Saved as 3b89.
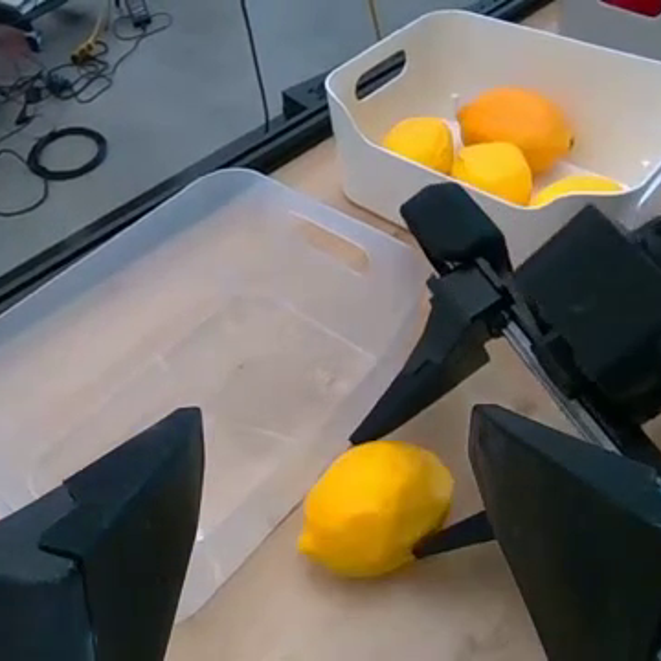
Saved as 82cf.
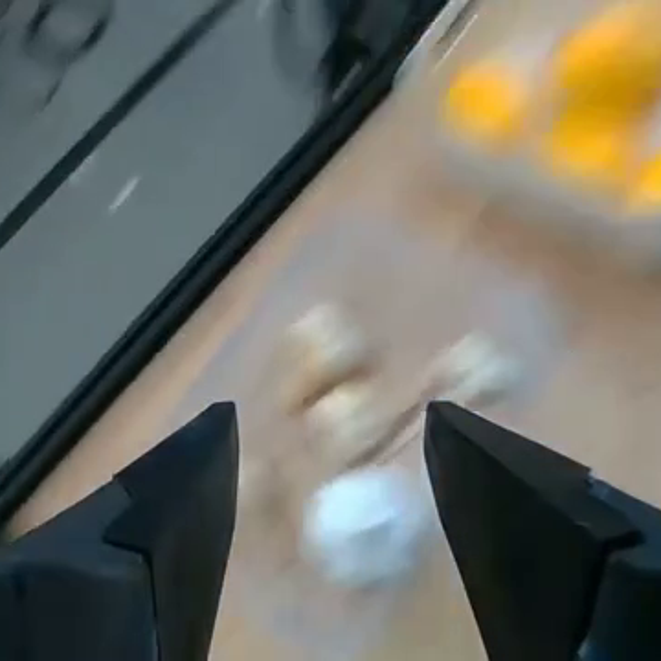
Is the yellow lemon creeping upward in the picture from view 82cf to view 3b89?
no

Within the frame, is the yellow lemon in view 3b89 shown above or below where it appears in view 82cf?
below

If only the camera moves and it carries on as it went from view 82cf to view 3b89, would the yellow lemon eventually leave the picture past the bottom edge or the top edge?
the bottom edge

